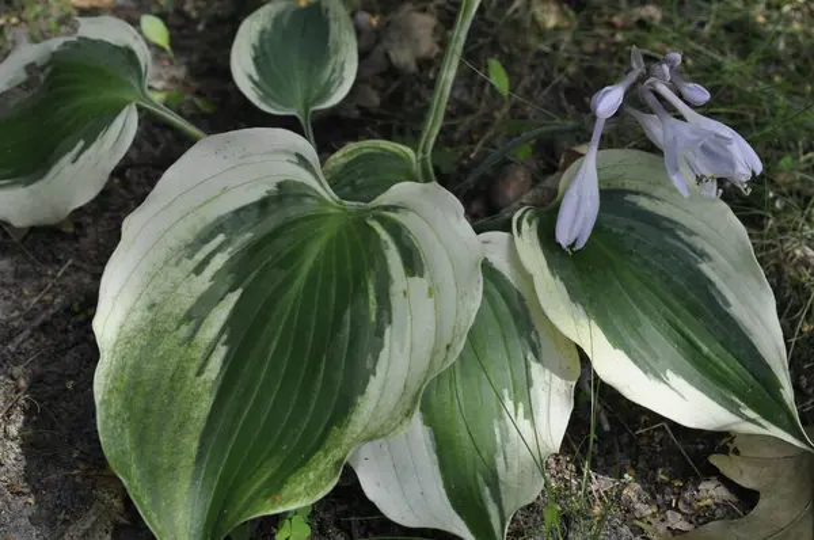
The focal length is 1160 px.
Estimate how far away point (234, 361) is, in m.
0.44
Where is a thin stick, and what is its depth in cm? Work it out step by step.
Pixel: (674, 441)
Endpoints: (650, 426), (703, 475)
Apparent size = sqrt((703 - 650)^2 + (475 - 426)^2) = 72 px
Actual size ≈ 3.2 cm
Depth = focal length * actual size / apparent size = 1160 * 3.2 / 72 = 51.6 cm
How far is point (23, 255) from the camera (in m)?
0.55
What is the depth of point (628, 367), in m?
0.46
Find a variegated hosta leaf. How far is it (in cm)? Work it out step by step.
Pixel: (666, 303)
Endpoints: (563, 178), (797, 444)
Apparent size = sqrt((797 - 563)^2 + (444 - 178)^2) = 354 px
Actual size ≈ 14.4 cm
Depth = focal length * actual size / apparent size = 1160 * 14.4 / 354 = 47.2 cm
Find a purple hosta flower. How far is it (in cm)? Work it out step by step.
Pixel: (581, 198)
Endpoints: (567, 248), (601, 118)
Apparent size = sqrt((601 - 567)^2 + (248 - 118)^2) = 134 px
Actual size ≈ 5.4 cm
Depth = focal length * actual size / apparent size = 1160 * 5.4 / 134 = 46.7 cm
